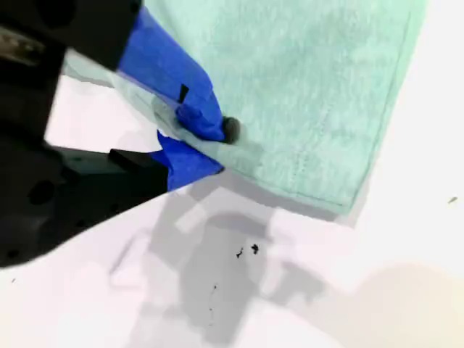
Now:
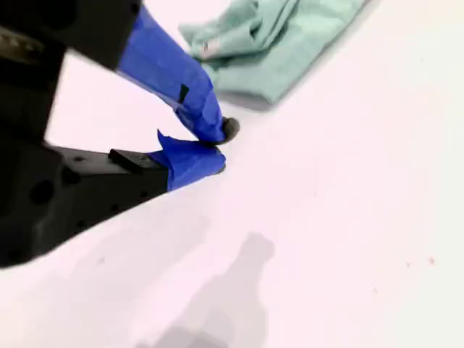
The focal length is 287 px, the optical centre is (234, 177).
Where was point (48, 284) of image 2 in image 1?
out of view
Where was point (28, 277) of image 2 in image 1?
out of view
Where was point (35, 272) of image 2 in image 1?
out of view
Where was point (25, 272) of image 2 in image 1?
out of view
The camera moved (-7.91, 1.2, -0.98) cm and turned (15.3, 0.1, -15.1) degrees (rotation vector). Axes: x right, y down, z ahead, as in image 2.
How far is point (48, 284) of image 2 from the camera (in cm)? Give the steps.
Match in image 1: out of view, so can't triangulate
Estimated depth ≈ 19.1 cm
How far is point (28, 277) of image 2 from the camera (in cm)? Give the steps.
Match in image 1: out of view, so can't triangulate
Estimated depth ≈ 19.9 cm
